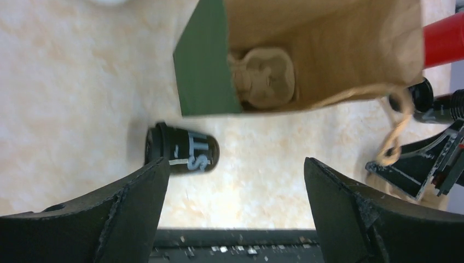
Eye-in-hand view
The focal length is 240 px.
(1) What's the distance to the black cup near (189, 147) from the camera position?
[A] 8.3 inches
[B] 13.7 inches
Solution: B
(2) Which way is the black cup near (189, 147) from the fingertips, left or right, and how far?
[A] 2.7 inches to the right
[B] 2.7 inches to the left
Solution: B
